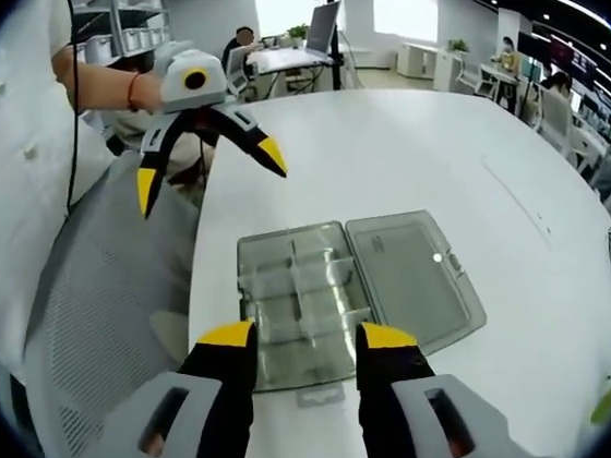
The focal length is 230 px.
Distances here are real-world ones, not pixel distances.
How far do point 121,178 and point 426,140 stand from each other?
57.9 centimetres

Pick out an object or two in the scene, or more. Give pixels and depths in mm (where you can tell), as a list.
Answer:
- lid (410, 276): 225 mm
- table (394, 152): 418 mm
- mesh chair (100, 316)

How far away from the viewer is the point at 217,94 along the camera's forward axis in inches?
7.77

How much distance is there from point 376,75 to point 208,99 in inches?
177.79

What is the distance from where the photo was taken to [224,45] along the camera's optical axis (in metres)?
2.62

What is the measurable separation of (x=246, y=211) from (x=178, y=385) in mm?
306

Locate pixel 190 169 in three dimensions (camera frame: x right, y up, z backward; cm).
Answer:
(-60.8, 30.9, -108.2)

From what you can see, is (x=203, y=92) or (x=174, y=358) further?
(x=174, y=358)

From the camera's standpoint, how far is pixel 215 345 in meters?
0.08

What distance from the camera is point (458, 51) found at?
6.820 feet

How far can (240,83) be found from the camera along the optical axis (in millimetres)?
2120

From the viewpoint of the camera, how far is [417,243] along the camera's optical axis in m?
0.25

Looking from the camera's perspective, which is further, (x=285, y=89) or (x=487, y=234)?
(x=285, y=89)

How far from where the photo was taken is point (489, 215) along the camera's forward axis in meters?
0.29

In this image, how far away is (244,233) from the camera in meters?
0.32

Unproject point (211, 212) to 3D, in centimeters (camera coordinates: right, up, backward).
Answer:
(-15.2, 2.7, -35.0)

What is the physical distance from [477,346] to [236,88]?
8.699 ft

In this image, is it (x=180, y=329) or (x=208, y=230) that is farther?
(x=208, y=230)
